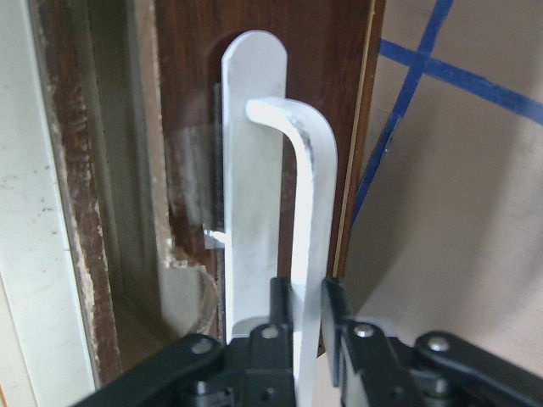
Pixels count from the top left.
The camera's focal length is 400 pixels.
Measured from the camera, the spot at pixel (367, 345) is 10.3 centimetres away.
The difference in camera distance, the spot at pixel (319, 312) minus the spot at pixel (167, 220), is 2.5 centimetres.
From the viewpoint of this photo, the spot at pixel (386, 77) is 26.9 centimetres away.
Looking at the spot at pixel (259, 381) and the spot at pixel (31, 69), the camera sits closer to the spot at pixel (259, 381).
